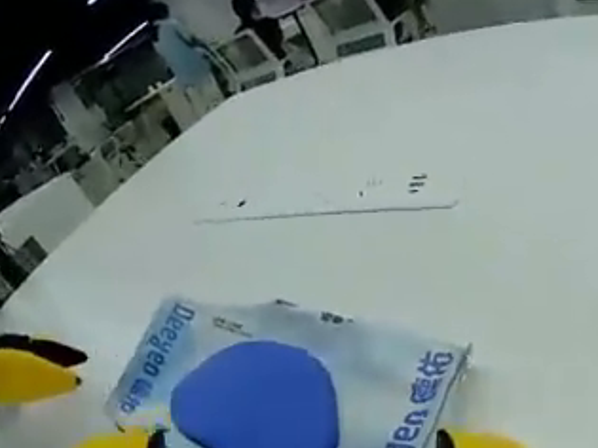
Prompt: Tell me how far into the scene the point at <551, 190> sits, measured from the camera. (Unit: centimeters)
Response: around 24.0 cm

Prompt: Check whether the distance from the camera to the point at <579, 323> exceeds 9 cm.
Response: yep

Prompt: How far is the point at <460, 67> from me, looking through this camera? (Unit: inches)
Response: around 20.6 in

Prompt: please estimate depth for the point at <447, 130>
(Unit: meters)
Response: around 0.377 m

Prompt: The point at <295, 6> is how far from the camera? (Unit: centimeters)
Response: around 309.1 cm

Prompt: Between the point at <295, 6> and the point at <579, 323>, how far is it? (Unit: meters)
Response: around 3.516 m

